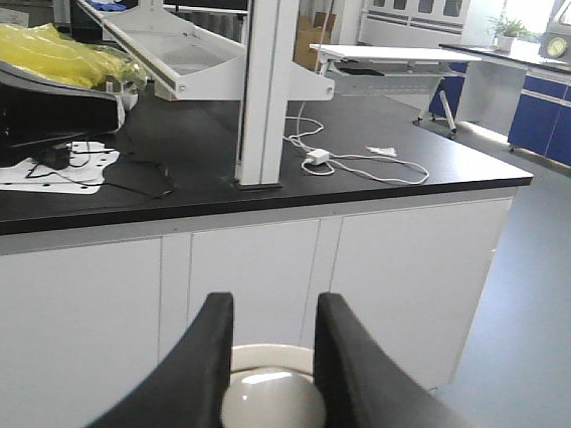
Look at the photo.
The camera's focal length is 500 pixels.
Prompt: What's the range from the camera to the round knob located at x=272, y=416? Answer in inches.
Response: 3.5 in

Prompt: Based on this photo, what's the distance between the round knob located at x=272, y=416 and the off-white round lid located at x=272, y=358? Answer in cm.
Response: 5.0 cm

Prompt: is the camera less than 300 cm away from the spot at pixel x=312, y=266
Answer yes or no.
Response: Yes

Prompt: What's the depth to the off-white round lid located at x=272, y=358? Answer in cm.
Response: 13.9 cm

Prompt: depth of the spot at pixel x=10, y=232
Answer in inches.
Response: 29.2 in

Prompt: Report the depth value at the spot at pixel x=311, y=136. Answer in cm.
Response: 137.5 cm

